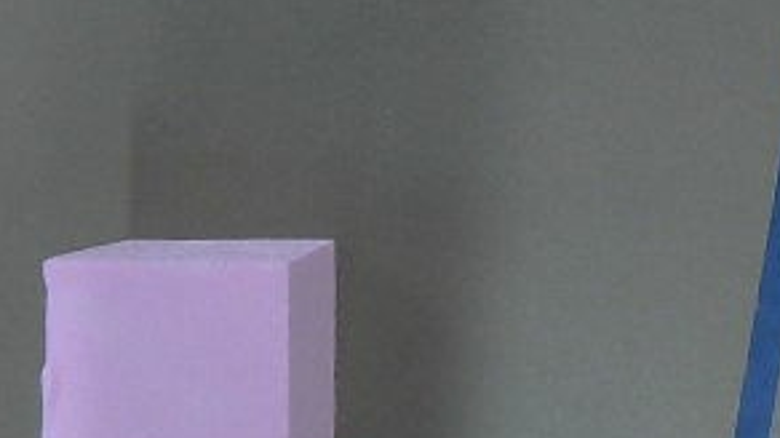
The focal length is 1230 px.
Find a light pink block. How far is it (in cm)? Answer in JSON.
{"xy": [188, 377], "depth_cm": 29.5}
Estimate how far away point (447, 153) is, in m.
0.359
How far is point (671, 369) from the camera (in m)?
0.361
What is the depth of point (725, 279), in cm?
36.0
